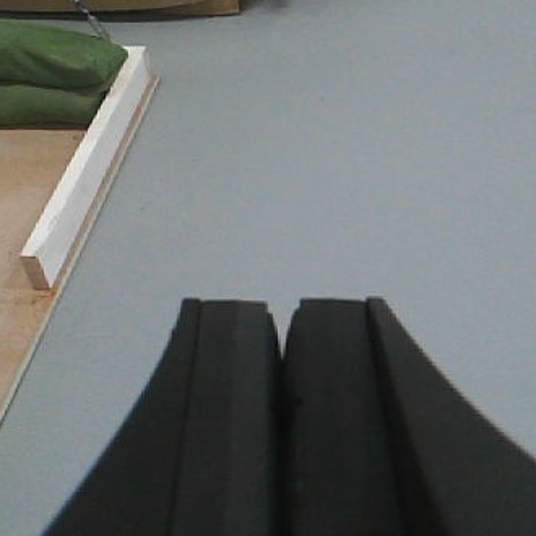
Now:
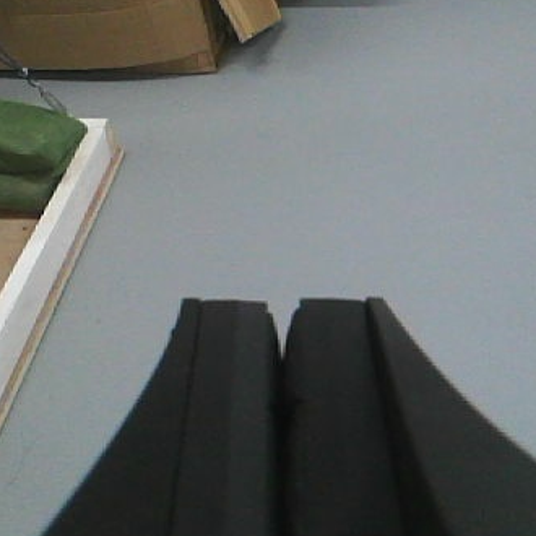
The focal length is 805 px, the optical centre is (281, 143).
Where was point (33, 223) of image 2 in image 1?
[82, 132]
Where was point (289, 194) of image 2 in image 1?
[307, 110]
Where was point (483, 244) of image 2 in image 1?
[477, 147]
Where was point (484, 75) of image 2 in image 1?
[483, 14]
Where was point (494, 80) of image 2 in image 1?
[492, 18]
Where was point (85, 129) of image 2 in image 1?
[126, 53]
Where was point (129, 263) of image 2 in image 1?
[167, 165]
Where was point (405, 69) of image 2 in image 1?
[411, 9]
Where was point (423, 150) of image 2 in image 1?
[426, 75]
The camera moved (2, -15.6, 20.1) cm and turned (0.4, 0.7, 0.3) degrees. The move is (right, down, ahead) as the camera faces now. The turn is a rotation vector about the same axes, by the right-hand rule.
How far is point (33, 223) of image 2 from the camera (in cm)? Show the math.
In image 1: (82, 132)
Lens distortion: small
Without the rotation = (82, 132) rotated by (-0.4, -0.7, -0.3) degrees = (72, 139)
Disparity in y = 139 − 223 = -84 px
Pixels from centre = 139 − 143 = -4 px
Depth = (focal length × move down − pixels from centre × move ahead) / disparity = (805 × (-15.6) − (-4) × 20.1) / (-84) = (-12558 − (-80.4)) / (-84) = -12477.6 / (-84) = 148.5 cm
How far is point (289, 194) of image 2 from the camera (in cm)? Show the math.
In image 1: (307, 110)
Lens distortion: small
Without the rotation = (307, 110) rotated by (-0.4, -0.7, -0.3) degrees = (297, 116)
Disparity in y = 116 − 194 = -78 px
Pixels from centre = 116 − 143 = -27 px
Depth = (focal length × move down − pixels from centre × move ahead) / disparity = (805 × (-15.6) − (-27) × 20.1) / (-78) = (-12558 − (-542.7)) / (-78) = -12015.3 / (-78) = 154.0 cm
